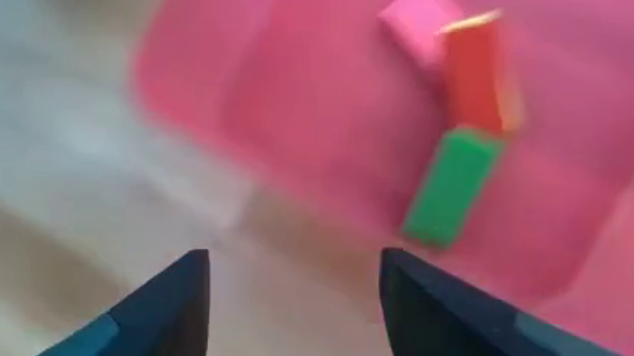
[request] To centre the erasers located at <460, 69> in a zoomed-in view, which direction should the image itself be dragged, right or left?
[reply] Left.
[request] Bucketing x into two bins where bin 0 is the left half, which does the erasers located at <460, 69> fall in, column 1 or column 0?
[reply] Column 1.
